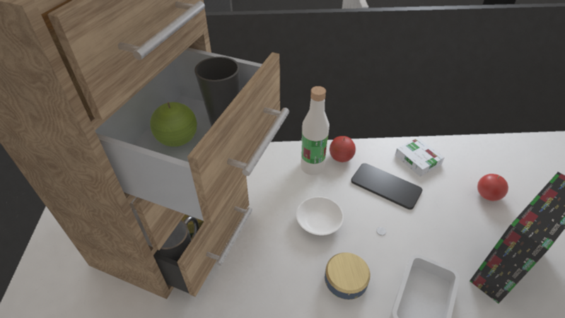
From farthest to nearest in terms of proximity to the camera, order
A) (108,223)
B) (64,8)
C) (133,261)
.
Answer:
(133,261), (108,223), (64,8)

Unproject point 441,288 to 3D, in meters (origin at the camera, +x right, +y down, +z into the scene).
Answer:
(0.306, 0.248, 0.744)

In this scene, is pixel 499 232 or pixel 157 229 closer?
pixel 157 229

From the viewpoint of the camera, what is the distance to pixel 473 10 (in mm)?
1099

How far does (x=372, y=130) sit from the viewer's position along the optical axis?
4.629 ft

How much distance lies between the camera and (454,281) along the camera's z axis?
2.355ft

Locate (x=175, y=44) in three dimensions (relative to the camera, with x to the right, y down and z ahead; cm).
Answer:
(-14.5, -15.5, 52.3)

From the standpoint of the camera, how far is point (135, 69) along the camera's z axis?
0.463 metres

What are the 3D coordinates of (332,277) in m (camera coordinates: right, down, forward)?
(0.094, 0.222, 0.725)

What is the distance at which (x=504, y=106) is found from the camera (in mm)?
1360

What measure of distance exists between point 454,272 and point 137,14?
683mm

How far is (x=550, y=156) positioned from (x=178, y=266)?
37.49 inches

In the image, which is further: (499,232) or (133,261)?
(499,232)

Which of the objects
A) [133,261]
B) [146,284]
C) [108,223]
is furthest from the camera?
[146,284]

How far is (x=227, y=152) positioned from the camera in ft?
1.601

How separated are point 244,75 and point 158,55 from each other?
148 millimetres

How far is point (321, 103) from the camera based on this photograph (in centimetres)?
81.6

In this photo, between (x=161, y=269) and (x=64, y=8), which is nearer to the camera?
(x=64, y=8)

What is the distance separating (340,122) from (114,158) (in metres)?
0.990

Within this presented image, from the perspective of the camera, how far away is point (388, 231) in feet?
2.745

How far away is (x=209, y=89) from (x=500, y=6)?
0.973 meters

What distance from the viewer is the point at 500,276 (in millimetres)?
687

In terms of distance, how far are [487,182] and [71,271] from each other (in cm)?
90.3
